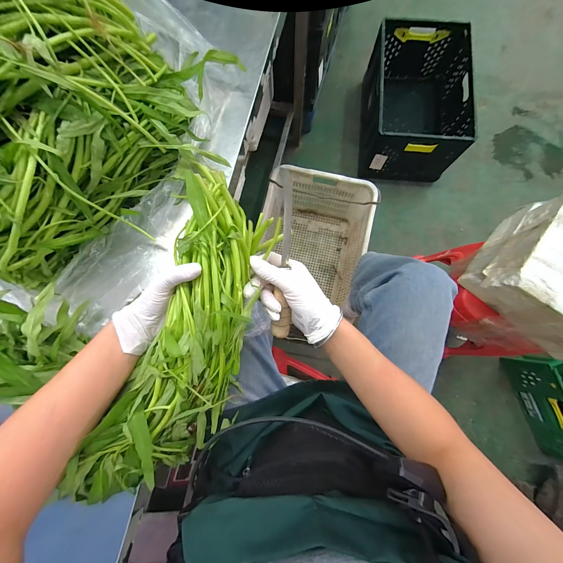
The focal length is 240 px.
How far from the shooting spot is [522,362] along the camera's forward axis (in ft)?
3.192

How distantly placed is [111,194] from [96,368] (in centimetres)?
23.7

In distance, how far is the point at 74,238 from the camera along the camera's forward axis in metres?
0.324

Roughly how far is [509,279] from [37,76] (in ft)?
2.619

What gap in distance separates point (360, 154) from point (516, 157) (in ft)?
2.657

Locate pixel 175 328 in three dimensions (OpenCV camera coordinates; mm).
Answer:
(-115, 51, 267)

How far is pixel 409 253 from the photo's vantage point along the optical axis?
3.763ft

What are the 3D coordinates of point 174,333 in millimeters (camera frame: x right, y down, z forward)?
(-116, 57, 264)

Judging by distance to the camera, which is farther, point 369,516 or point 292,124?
point 292,124

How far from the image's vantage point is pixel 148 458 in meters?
0.250

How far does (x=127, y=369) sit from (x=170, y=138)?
29.8 cm

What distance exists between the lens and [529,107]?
132.4 cm

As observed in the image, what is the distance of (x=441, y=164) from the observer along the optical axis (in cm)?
114.8

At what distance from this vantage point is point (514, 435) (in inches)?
40.92

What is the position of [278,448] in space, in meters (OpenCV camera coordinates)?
(-0.004, 0.248, 0.363)

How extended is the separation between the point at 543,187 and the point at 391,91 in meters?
0.947

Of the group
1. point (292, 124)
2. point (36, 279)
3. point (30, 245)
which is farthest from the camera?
point (292, 124)

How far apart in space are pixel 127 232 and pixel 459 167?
1559 millimetres

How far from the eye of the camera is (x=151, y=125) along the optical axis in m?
0.324

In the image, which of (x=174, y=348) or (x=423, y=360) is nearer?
(x=174, y=348)

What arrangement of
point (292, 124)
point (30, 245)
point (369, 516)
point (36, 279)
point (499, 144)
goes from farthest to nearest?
point (499, 144) → point (292, 124) → point (36, 279) → point (30, 245) → point (369, 516)

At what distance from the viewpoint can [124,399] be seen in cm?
26.4

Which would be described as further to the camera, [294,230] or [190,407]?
[294,230]
